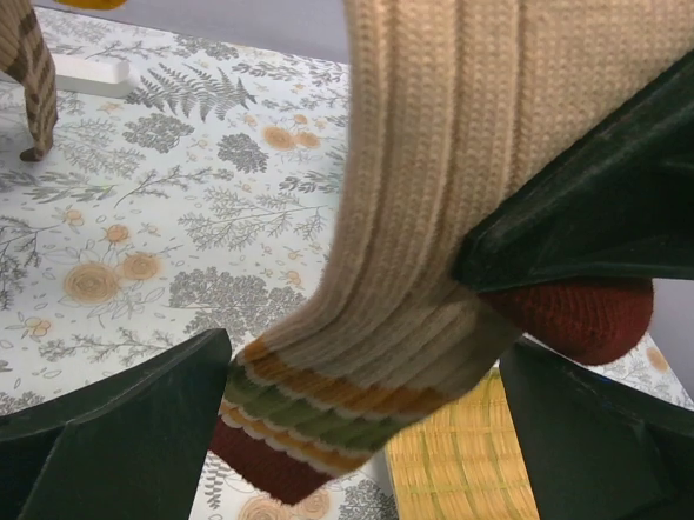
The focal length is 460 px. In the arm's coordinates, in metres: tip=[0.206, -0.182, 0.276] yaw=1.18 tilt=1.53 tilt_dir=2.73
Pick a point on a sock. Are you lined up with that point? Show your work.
Sock: at (474, 91)
Spot straight below the gripper: (362, 342)
Offset right in the picture: about -0.028 m (as if seen from straight overhead; perspective puts the point's pixel right of the landing spot)
Offset up in the picture: about -0.015 m (as if seen from straight overhead; perspective puts the point's pixel above the landing spot)
Picture right, in the arm's axes = (cos(yaw), sin(yaw)) = (cos(1.18), sin(1.18)) = (0.381, 0.925)
Picture up, in the arm's axes = (-sin(yaw), cos(yaw)) = (-0.925, 0.381)
Move = offset right * picture right + offset up * picture up = -0.028 * (0.381, 0.925) + (-0.015) * (-0.925, 0.381) = (0.003, -0.032) m
Goal = tip + move = (0.206, -0.182) + (0.003, -0.032) = (0.209, -0.214) m
Distance to move = sqrt(0.003^2 + (-0.032)^2) = 0.032 m
Lined up (within 0.02 m)? 0.032 >= 0.02, so no
